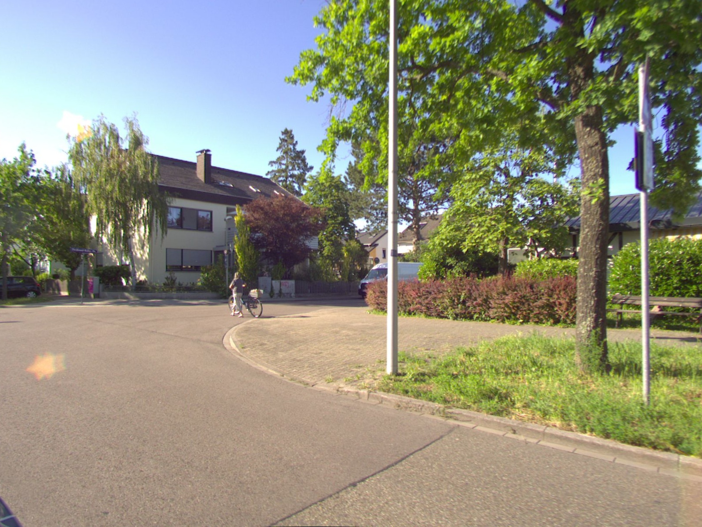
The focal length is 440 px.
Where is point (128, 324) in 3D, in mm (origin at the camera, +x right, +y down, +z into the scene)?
(-6970, 1861, 13208)

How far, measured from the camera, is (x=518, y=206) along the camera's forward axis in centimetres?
1700

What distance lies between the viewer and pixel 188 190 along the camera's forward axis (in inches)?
1168

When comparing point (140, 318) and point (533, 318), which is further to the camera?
point (140, 318)

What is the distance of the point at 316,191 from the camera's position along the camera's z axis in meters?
48.4

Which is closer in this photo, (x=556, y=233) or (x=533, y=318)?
(x=533, y=318)

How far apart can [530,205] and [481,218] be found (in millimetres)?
1825

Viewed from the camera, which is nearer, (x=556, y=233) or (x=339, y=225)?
(x=556, y=233)

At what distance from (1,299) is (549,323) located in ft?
93.6

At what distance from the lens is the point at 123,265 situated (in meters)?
29.6

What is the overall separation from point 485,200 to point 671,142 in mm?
10731

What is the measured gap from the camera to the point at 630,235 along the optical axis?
17391 mm

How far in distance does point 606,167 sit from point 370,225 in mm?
36250

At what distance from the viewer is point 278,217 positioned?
27632 millimetres

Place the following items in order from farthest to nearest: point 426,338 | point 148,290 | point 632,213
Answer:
point 148,290 > point 632,213 > point 426,338

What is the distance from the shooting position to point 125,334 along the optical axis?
36.9 feet

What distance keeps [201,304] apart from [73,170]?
40.0 feet

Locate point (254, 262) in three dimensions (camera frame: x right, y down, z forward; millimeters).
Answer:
(-5900, -44, 26267)

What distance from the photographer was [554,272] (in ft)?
45.8

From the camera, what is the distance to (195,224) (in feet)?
106

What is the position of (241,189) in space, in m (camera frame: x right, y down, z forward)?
(-9.07, -5.89, 35.36)

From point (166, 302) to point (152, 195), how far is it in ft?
18.7

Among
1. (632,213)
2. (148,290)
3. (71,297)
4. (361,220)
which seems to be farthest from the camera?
(361,220)
